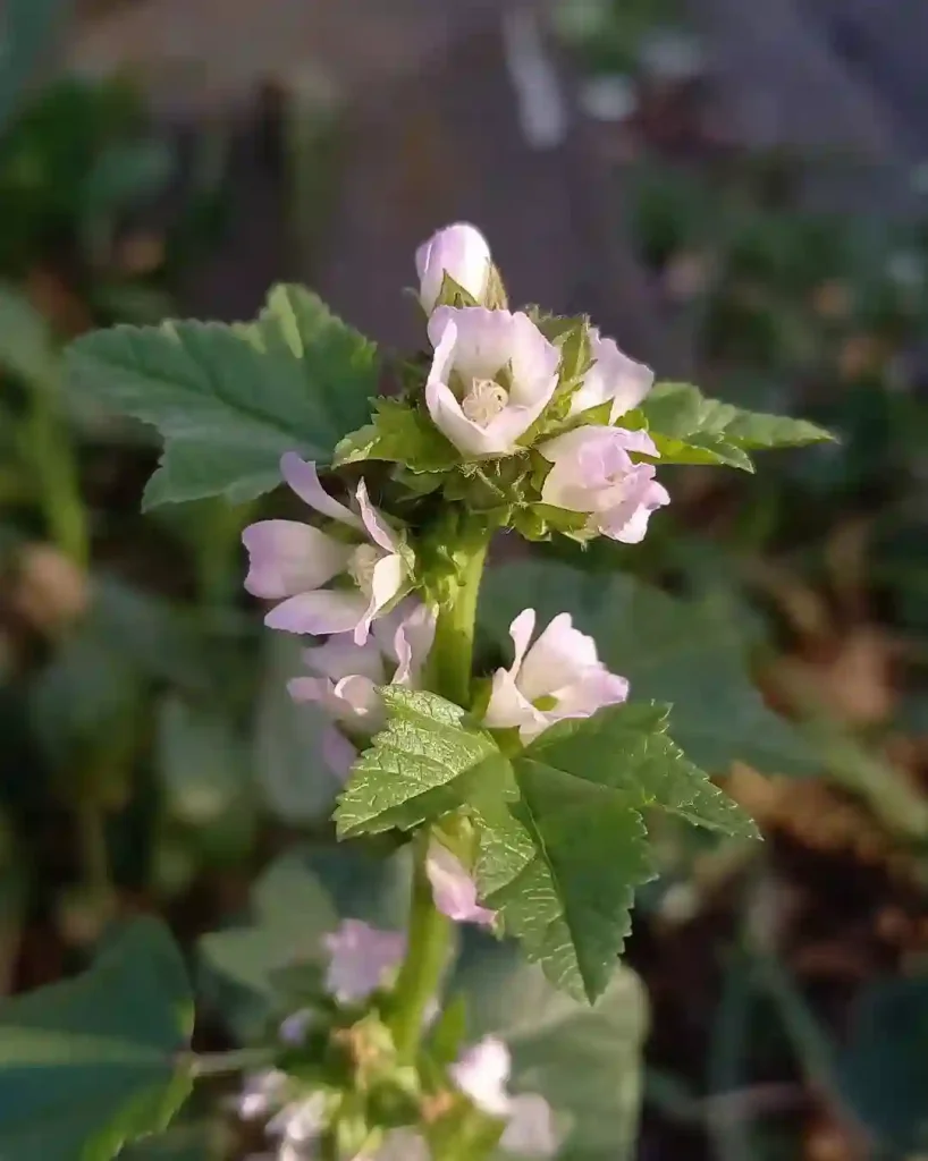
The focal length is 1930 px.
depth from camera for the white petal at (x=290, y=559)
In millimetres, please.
~183 mm
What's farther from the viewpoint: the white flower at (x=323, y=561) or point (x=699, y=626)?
point (x=699, y=626)
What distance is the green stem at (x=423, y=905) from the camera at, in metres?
~0.207 m
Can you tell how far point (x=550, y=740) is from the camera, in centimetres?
~18.8 cm
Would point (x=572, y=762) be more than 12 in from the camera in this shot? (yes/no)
no
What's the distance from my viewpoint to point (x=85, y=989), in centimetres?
~23.5 cm
